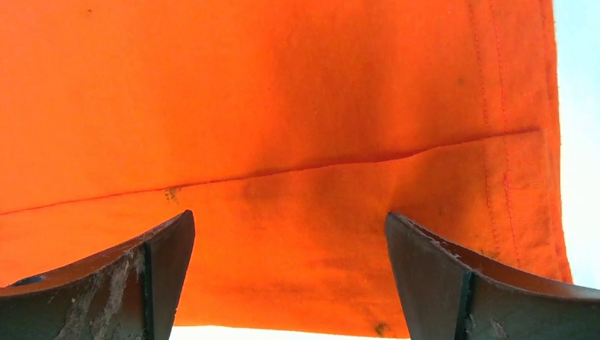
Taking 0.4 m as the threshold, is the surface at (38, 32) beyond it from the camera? no
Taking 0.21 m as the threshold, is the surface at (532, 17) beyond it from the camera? no
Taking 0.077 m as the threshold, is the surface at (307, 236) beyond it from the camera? yes
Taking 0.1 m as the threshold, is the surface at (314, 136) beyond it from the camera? yes
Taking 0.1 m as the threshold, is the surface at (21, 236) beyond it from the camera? yes
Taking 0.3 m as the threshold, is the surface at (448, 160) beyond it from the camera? no
